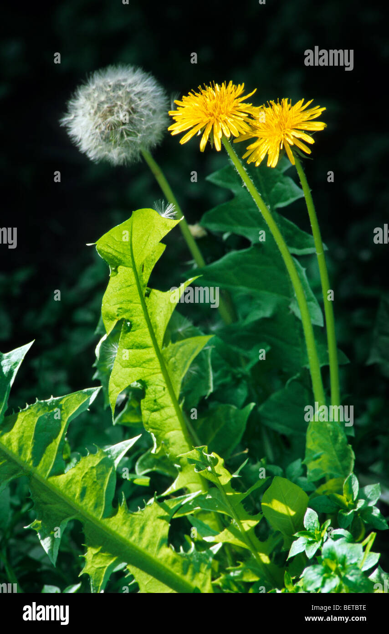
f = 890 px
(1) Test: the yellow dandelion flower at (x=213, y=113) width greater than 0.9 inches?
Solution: Yes.
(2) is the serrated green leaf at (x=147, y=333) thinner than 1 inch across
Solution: No.
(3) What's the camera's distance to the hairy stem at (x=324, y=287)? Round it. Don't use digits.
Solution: Sixteen inches.
